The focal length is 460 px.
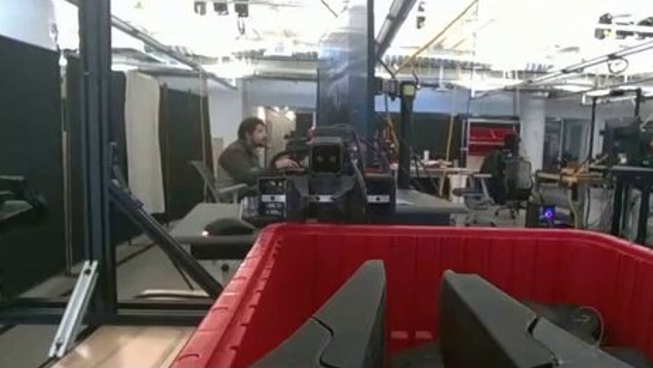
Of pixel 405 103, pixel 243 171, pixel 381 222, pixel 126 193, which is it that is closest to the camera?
pixel 381 222

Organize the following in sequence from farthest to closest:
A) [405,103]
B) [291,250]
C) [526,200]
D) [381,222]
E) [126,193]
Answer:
1. [526,200]
2. [405,103]
3. [126,193]
4. [381,222]
5. [291,250]

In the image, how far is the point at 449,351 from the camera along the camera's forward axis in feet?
0.298

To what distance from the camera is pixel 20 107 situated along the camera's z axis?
3.174 metres

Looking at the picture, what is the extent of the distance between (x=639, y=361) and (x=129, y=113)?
15.756ft

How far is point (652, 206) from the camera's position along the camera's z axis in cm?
490.4

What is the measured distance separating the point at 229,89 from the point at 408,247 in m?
5.094

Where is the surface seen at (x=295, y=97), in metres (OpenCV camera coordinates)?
(-0.341, -0.984, 5.359)

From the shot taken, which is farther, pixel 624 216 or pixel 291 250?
pixel 624 216

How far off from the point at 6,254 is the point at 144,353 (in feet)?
9.909

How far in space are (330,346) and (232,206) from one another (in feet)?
5.011

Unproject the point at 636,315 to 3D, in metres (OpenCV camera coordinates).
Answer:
(0.346, 0.146, 0.475)

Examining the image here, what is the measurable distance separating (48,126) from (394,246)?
141.39 inches

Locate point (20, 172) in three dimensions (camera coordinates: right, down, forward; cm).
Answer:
(-200.9, -7.1, 320.0)

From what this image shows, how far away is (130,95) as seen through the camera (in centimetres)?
462.6

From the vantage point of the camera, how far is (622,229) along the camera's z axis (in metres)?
4.650

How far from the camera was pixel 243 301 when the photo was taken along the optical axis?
305mm

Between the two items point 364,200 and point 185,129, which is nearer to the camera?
point 364,200

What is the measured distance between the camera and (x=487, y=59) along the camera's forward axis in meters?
5.583

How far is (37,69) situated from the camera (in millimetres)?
3314

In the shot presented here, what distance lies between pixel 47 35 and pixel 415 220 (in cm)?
335.0

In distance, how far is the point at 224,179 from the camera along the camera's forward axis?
4086 mm

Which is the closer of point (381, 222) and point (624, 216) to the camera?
point (381, 222)
